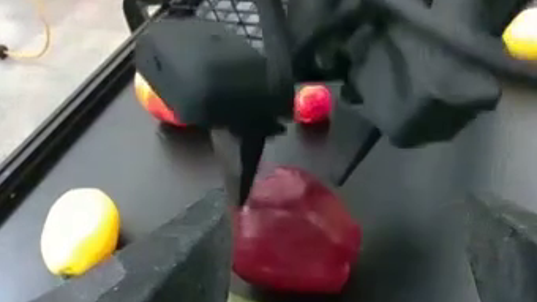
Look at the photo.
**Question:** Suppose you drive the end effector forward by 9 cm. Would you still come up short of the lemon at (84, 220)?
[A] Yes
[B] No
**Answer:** A

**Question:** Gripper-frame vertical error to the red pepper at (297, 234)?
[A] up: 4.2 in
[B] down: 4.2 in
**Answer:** B

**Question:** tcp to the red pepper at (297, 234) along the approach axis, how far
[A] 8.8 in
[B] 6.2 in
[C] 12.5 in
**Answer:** B

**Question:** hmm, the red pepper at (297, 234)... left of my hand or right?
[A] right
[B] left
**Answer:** B

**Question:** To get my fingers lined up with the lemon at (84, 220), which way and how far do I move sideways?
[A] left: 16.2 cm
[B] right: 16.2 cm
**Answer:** A

